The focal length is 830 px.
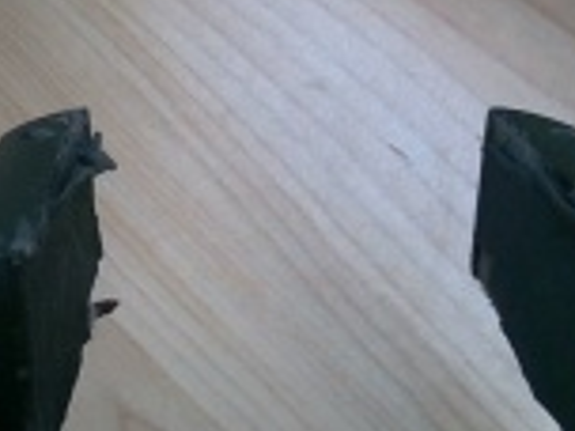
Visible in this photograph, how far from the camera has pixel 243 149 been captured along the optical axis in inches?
7.42

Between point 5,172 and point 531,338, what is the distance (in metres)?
0.058

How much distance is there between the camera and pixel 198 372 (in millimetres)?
174

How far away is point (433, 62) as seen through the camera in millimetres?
186

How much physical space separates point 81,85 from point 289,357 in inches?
3.40

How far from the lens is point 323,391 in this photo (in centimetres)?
16.8

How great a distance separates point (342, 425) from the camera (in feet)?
0.543

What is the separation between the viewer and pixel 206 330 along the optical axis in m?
0.177

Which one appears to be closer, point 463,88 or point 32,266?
point 32,266

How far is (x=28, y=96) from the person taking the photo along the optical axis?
0.671 feet

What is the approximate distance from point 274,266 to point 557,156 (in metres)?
0.096

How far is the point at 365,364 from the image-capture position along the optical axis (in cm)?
16.8

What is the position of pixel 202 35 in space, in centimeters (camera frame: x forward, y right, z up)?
(20.0, -2.1, 4.5)

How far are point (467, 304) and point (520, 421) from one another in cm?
2.3

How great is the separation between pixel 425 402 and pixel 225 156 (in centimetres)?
6.8

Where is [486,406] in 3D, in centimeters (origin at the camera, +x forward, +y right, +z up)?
(16.2, 3.7, -3.5)

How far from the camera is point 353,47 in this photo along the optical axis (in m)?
0.191

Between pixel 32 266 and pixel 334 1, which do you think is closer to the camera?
pixel 32 266

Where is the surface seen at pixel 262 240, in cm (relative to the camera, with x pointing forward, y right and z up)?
(18.1, -0.6, -0.5)
